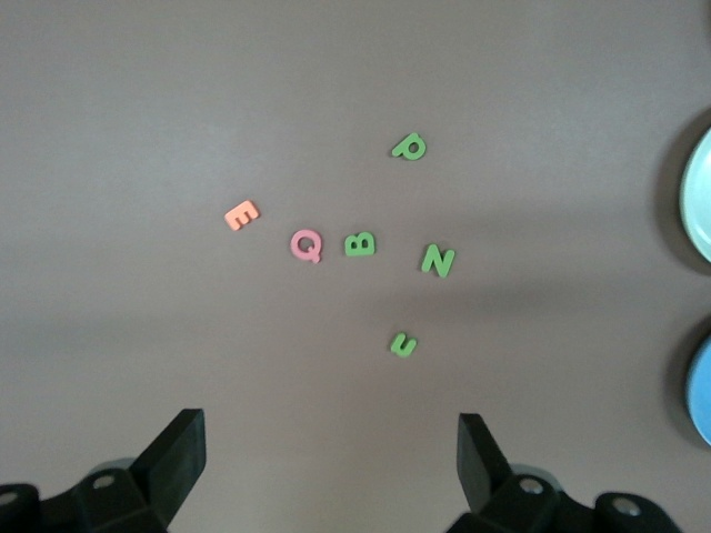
The point at column 520, row 108 — depth (millimetres)? Leave out the unit.
450
Let me know the depth of the point at column 634, row 329. I need it in millimetres. Leave out the unit.
502
Length of the straight line joining the point at column 263, row 58 and the point at column 634, row 329 (millimetres)? Leave out the unit.
512
Find the distance between the point at column 354, row 273 and the camera. I need it in millimetres. Leave out the unit.
479
